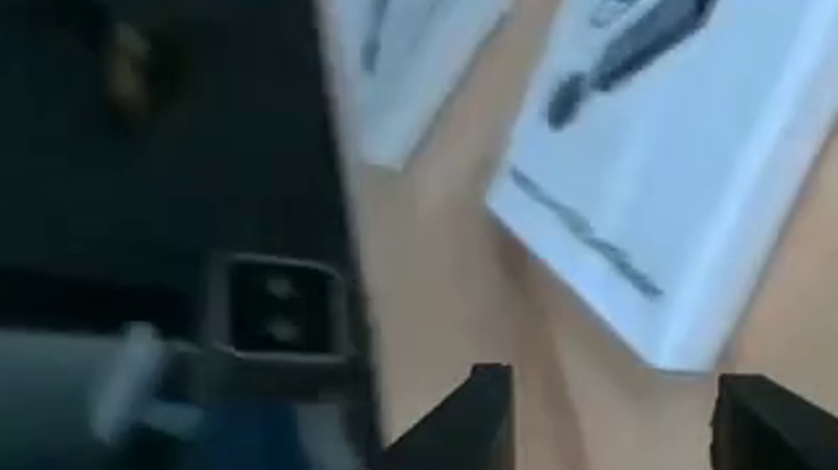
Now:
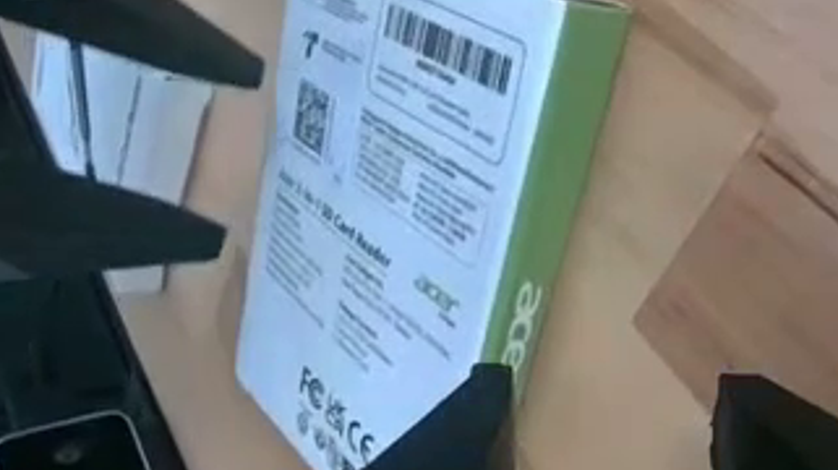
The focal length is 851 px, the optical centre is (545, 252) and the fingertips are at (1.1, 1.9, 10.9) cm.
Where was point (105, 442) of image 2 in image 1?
[312, 290]
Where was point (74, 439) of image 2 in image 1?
[287, 278]
